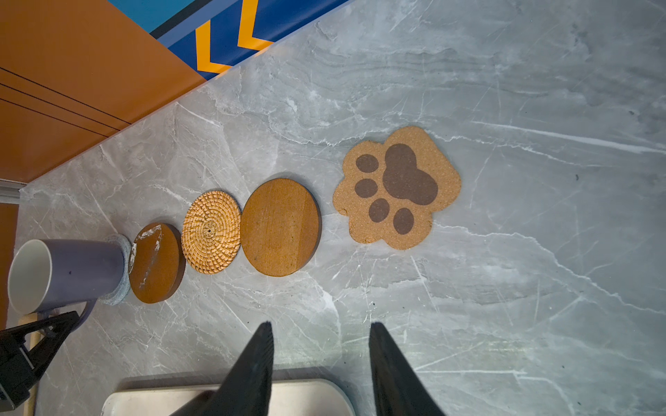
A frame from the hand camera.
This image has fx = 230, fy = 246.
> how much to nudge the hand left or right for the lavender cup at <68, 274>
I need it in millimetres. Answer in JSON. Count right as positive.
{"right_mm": -338}
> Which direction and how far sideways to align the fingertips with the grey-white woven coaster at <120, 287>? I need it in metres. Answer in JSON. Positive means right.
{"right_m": -0.328}
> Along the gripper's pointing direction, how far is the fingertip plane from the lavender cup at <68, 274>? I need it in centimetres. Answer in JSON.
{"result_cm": 16.8}
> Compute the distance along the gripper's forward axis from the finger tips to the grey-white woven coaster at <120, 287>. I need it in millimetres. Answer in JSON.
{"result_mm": 209}
